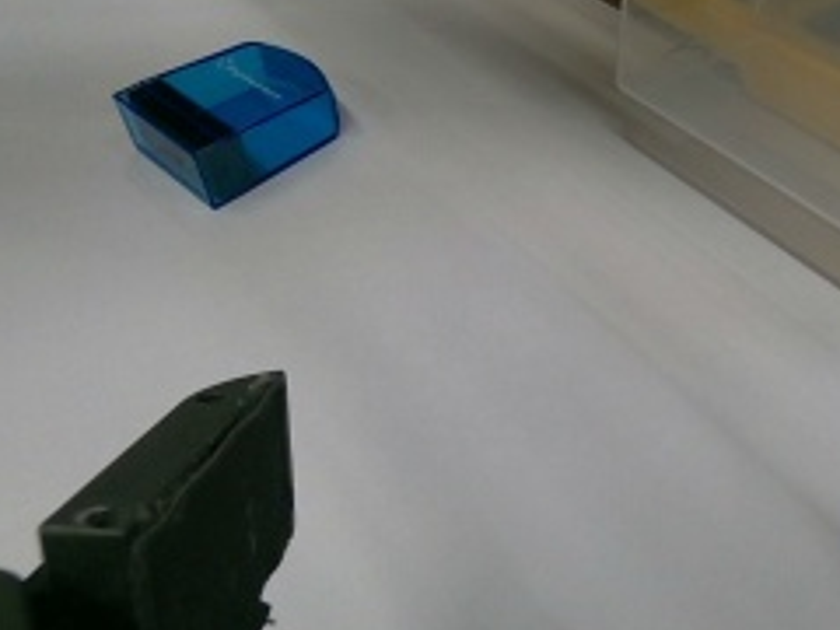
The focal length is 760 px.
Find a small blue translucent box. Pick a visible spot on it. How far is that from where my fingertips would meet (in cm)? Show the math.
Where the fingertips would meet: pixel (566, 415), depth ≈ 11.2 cm
Small blue translucent box: pixel (232, 117), depth ≈ 24.7 cm
Ahead = object depth - fingertip depth = 24.7 - 11.2 = 13.5 cm
Right of the fingertips ≈ -9.8 cm
Down from the fingertips ≈ -8.7 cm
Distance = √(ahead² + right² + down²) = √(13.5² + (-9.8)² + (-8.7)²) = 18.8 cm
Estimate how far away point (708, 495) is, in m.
0.175
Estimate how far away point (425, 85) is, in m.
0.285
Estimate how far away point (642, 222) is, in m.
0.234
